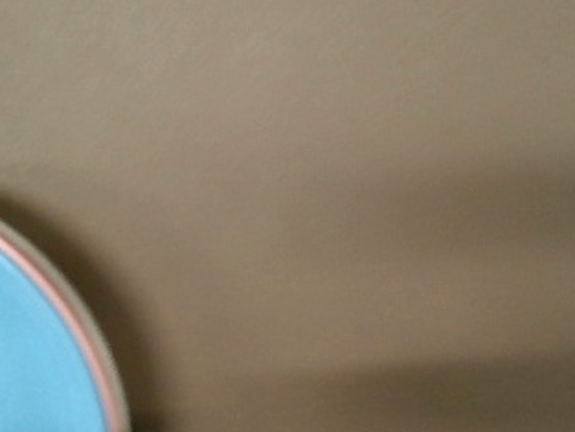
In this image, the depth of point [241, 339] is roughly 28 centimetres.
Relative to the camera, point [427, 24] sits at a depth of 25 centimetres.
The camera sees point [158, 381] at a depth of 29 centimetres.
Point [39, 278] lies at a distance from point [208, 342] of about 7 centimetres.
